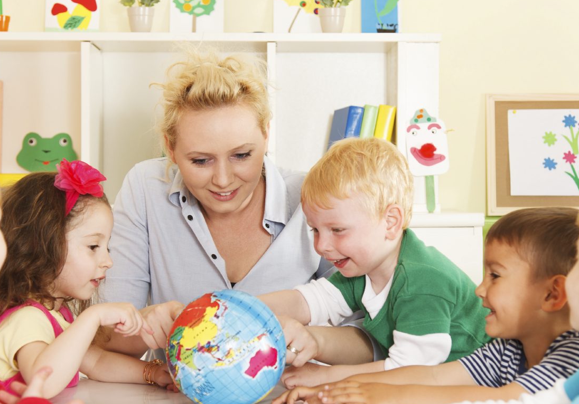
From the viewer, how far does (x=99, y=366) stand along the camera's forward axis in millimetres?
1679

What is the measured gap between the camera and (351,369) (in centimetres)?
159

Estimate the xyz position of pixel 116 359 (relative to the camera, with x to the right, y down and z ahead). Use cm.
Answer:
(-38, 35, 169)

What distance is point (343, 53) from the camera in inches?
134

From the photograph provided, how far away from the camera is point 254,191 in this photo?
2.17 m

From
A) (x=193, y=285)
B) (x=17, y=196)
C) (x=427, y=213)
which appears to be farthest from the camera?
(x=427, y=213)

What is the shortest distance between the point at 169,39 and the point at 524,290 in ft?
6.73

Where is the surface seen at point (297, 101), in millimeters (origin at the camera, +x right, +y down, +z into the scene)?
(36, -449, 3409)

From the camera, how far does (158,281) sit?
2.16m

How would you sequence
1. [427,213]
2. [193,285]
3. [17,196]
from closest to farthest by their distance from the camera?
[17,196] → [193,285] → [427,213]

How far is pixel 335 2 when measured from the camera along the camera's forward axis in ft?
10.4

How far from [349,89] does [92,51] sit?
3.71ft

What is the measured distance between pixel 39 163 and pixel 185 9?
0.93 m

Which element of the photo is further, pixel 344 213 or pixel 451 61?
pixel 451 61

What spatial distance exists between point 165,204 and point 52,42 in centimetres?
141

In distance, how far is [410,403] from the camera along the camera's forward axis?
4.38 ft

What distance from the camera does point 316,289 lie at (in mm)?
1852

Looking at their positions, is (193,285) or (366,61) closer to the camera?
(193,285)

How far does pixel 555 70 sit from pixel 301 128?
46.0 inches

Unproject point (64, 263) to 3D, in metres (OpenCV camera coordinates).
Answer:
(-0.49, 0.13, 1.64)

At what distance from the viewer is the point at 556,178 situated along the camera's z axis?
3.46m

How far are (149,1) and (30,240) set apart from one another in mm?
1785

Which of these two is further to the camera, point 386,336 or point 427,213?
point 427,213
